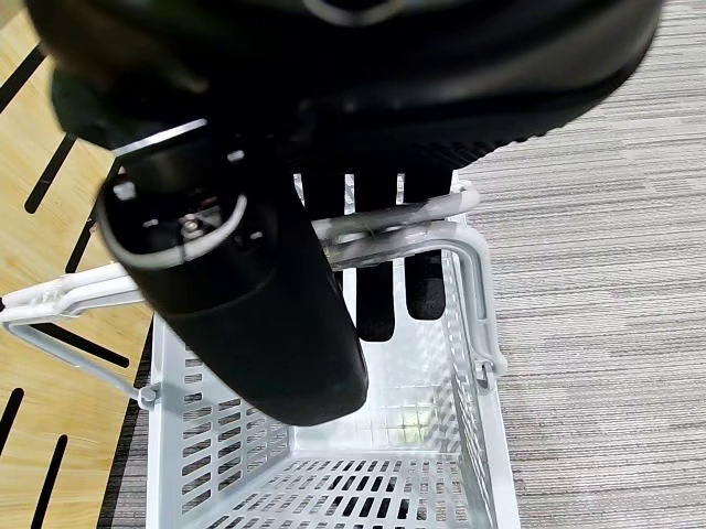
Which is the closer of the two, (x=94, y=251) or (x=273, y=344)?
(x=273, y=344)

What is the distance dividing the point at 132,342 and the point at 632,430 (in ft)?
2.756

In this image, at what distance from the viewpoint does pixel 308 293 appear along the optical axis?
69 mm

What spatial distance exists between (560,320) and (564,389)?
0.132 meters

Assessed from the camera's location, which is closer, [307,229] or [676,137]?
[307,229]

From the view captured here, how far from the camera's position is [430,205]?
92 millimetres

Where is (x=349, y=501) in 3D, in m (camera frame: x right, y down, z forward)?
(-0.002, 0.197, 0.286)

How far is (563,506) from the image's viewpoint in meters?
0.482

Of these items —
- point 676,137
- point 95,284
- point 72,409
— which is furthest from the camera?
point 676,137

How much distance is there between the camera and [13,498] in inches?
14.35

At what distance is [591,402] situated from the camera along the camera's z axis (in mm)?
546

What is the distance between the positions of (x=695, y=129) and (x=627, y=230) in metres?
0.404

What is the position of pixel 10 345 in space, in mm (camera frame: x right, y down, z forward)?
(-401, 83, 383)

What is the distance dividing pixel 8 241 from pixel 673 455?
95.8 cm

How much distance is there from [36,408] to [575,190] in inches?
41.61

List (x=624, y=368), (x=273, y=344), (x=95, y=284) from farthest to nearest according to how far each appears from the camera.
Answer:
(x=624, y=368), (x=95, y=284), (x=273, y=344)

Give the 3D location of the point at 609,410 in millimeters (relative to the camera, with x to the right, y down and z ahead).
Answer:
(420, 221, 537)

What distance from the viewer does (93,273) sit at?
140 mm

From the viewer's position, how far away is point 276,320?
6.6cm

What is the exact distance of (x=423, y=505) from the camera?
263 mm

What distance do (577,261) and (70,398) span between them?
0.906 metres

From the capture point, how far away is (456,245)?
9.9cm

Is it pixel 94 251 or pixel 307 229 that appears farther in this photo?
pixel 94 251
